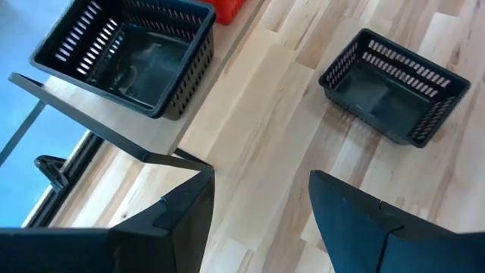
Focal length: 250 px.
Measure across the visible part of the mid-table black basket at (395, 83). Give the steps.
Actual size ≈ 15.8 cm
Opposite edges: (341, 52), (444, 120)
Apparent size = sqrt((444 - 341)^2 + (120 - 52)^2) = 123 px
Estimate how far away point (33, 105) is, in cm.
156.3
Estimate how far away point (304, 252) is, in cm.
33.4
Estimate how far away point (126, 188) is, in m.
0.402
